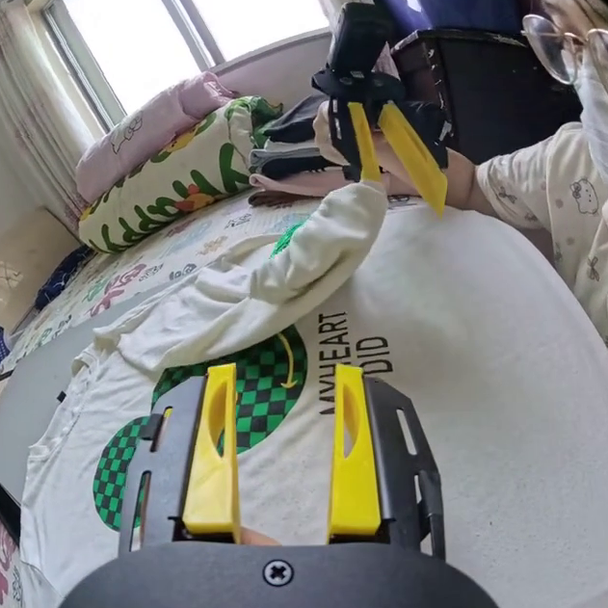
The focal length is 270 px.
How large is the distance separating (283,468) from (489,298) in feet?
1.462

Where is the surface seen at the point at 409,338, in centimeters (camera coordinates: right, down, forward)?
(17.0, 5.1, 41.8)

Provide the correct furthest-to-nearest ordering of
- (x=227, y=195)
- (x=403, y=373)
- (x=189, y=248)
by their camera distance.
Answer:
(x=227, y=195), (x=189, y=248), (x=403, y=373)

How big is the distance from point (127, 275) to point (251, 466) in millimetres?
1364

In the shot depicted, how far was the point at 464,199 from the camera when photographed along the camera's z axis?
69.3cm

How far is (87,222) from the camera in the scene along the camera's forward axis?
1.812 meters

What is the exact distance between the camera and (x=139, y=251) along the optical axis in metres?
1.646

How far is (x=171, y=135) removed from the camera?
61.43 inches

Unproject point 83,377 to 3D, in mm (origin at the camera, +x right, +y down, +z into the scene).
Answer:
(-686, 196, 645)

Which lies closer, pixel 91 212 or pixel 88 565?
pixel 88 565

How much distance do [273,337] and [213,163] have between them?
144.3 centimetres

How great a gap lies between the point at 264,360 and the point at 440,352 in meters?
0.296

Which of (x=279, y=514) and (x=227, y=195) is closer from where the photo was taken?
(x=279, y=514)

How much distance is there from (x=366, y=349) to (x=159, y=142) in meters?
2.008

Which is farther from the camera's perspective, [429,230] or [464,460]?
[429,230]

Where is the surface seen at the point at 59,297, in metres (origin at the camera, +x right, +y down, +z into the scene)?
(-2.437, -0.201, 2.055)

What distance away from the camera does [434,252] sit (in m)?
0.569

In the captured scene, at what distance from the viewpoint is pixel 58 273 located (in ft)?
7.968

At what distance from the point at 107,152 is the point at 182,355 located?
2172 mm

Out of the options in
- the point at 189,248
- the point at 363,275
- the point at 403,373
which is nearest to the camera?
the point at 403,373

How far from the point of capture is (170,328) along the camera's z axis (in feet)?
2.158

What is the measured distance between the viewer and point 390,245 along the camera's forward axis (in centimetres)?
63.8

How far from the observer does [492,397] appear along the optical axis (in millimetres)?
300
